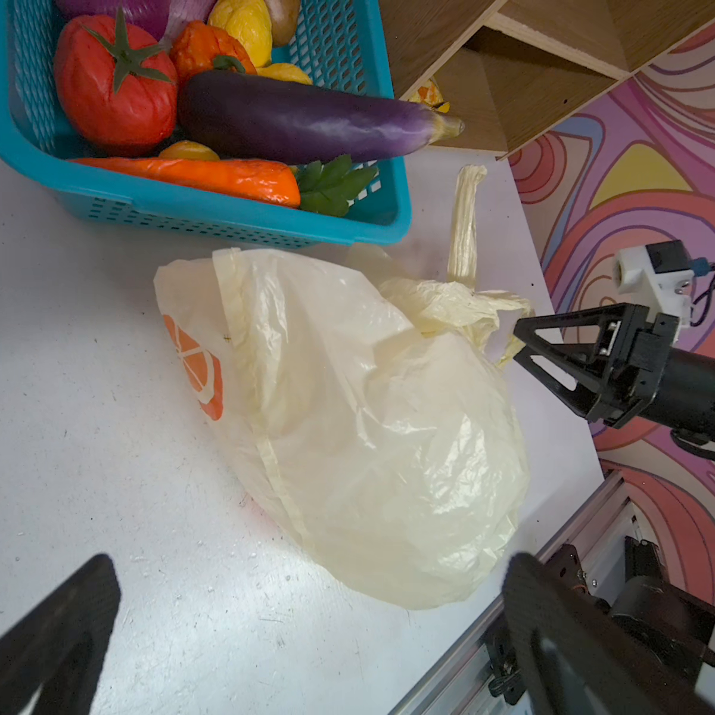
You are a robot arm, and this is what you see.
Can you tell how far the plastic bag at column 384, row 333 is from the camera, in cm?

19.5 cm.

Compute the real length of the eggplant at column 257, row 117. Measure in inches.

6.9 in.

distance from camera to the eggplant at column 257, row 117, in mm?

268 mm.

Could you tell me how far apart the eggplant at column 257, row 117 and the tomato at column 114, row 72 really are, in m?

0.089 m.

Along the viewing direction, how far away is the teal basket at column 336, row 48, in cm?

35.7 cm.

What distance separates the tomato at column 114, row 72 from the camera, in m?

0.245 m.

